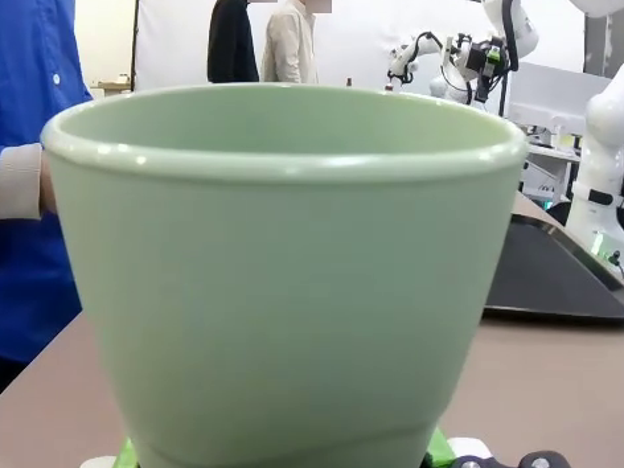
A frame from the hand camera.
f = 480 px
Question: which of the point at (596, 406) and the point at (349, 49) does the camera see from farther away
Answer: the point at (349, 49)

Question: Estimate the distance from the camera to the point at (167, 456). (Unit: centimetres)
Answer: about 7 centimetres

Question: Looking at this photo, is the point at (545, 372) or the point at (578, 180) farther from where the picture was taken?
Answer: the point at (578, 180)

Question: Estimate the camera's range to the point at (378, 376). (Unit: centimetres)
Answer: about 6 centimetres

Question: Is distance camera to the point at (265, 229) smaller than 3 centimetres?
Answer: no

